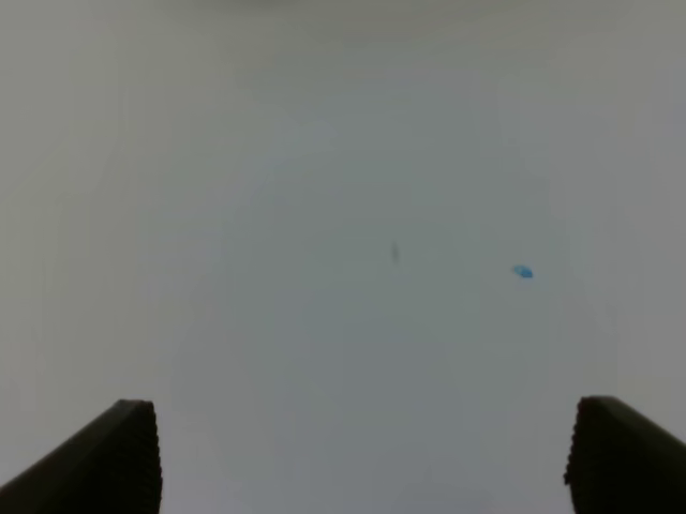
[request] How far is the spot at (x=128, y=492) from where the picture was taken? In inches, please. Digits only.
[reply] 4.2
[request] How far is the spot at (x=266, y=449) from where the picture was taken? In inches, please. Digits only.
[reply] 13.4
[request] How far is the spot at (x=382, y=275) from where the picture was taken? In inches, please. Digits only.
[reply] 14.3
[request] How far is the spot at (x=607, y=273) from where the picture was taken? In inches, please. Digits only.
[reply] 14.1
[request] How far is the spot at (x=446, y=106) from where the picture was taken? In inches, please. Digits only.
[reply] 15.4
